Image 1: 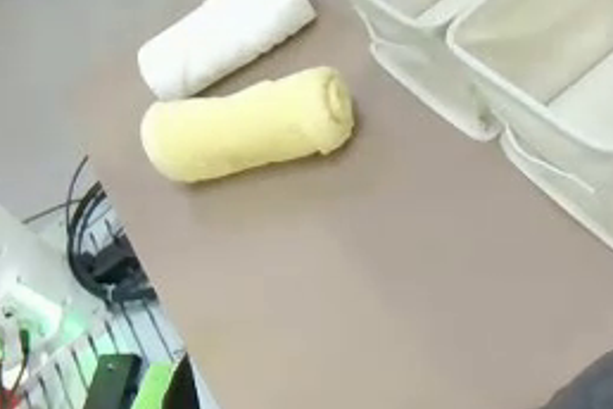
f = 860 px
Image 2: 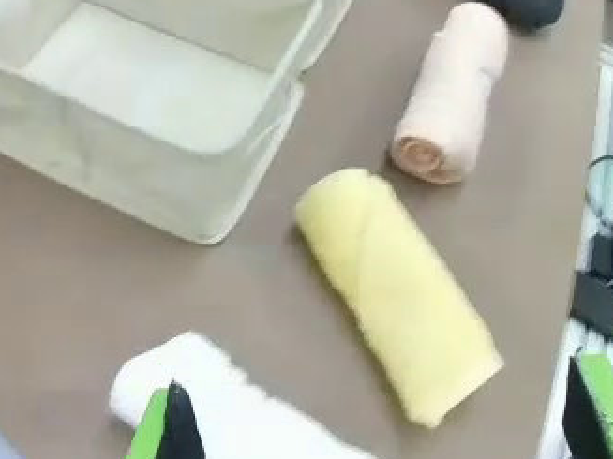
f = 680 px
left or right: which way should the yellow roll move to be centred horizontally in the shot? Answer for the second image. Left
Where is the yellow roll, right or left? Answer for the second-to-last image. Left
